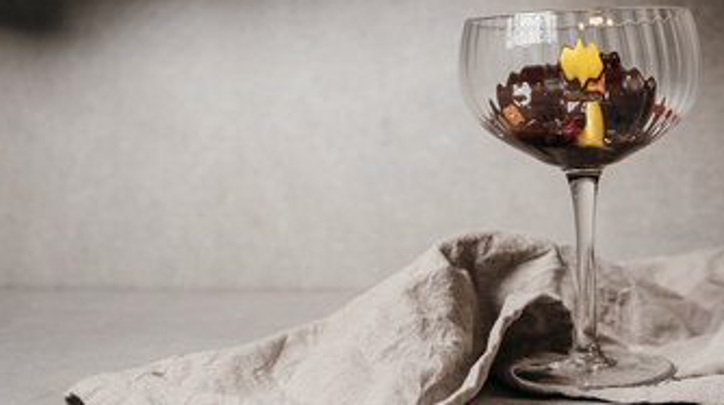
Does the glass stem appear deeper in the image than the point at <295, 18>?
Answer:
No.
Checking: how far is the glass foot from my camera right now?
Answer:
21.1 inches.
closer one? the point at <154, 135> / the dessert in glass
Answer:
The dessert in glass.
